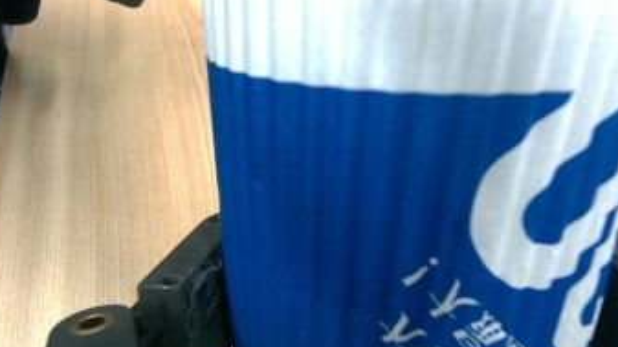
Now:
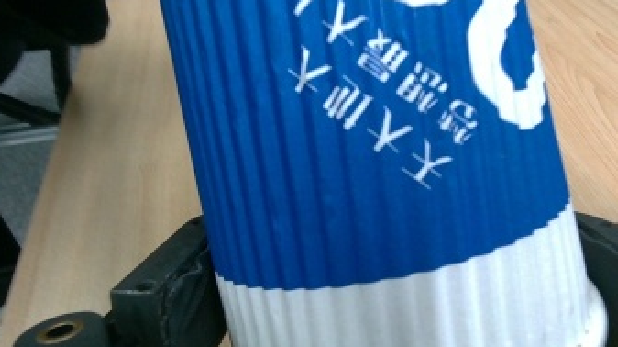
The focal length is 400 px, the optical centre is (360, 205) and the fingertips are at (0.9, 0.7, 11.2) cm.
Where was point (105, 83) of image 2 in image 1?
[44, 53]
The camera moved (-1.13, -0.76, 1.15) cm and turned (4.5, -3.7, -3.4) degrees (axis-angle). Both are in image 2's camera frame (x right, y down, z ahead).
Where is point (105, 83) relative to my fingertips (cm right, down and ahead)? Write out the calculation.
Same point in image 1: (44, 53)
Lens distortion: small
Corrected for the turn = (44, 53) rotated by (-4.5, 3.7, 3.4) degrees = (99, 78)
Shift in x = 99 - 105 = -6 px, too small to triangulate
Depth ≈ 27.5 cm
Right of the camera ≈ -17.7 cm
Down from the camera ≈ -8.5 cm
From the fingertips = (right, down, depth) - fingertips = (-17.7, -8.5, 27.5) - (0.9, 0.7, 11.2) = (-18.6, -9.2, 16.3) cm
Would closing now pinch that exact spot? no
